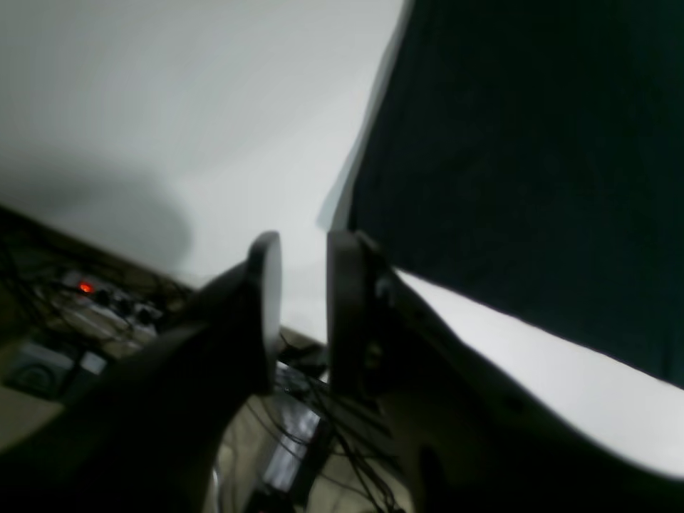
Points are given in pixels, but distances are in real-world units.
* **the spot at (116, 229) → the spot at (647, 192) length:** 310 mm.
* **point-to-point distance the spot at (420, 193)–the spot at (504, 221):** 54 mm.
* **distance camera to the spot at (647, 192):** 264 mm.
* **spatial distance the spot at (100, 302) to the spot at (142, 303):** 81 mm.
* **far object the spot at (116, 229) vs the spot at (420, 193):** The spot at (420, 193).
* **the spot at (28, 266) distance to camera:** 645 mm.
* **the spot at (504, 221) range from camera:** 218 mm.
